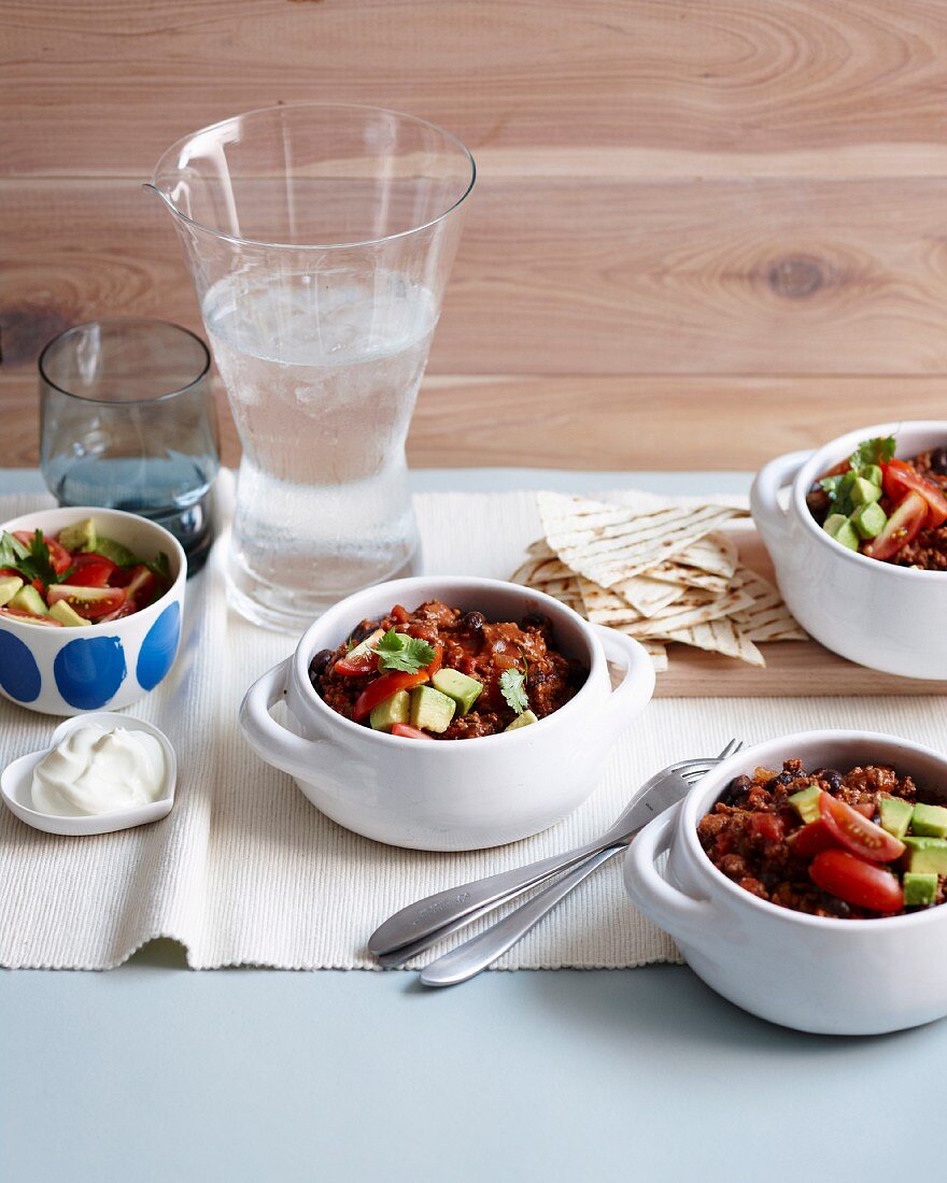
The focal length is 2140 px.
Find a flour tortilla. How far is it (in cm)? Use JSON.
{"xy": [622, 535], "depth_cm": 101.1}
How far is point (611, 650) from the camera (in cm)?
91.3
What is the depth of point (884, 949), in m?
0.756
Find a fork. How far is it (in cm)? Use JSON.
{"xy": [518, 882], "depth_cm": 84.8}
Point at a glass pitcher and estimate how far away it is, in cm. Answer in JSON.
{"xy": [320, 330], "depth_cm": 96.1}
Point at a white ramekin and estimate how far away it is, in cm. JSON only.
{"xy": [450, 768], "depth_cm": 83.8}
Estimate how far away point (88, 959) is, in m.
0.831
